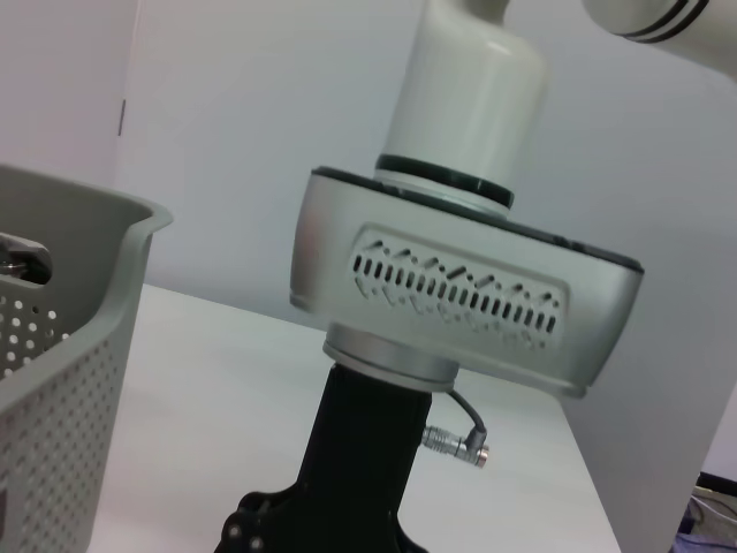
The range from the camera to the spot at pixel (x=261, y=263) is 888 millimeters.
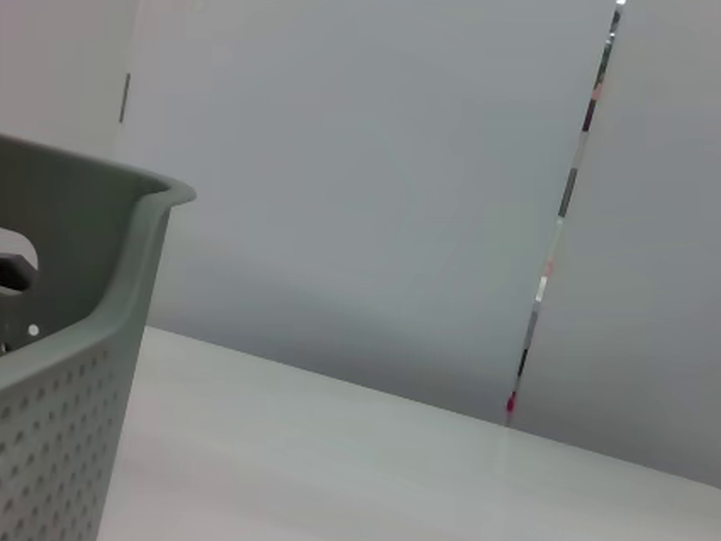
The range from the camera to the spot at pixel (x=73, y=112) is 913 millimeters.
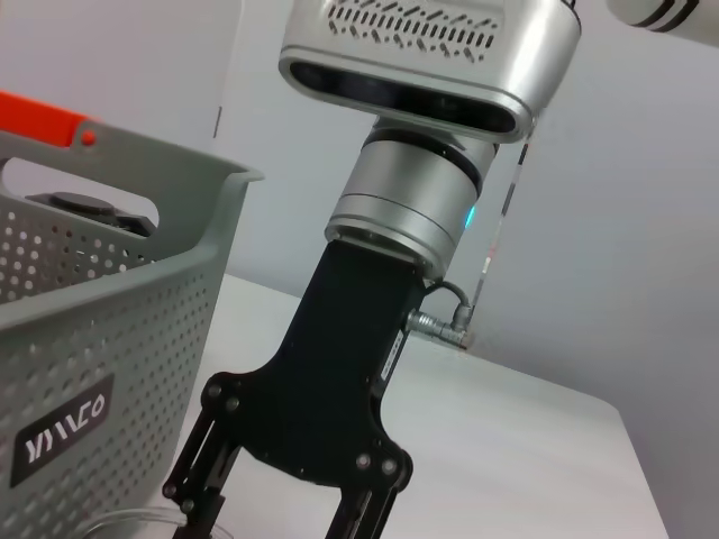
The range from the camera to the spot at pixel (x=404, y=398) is 651 millimeters.
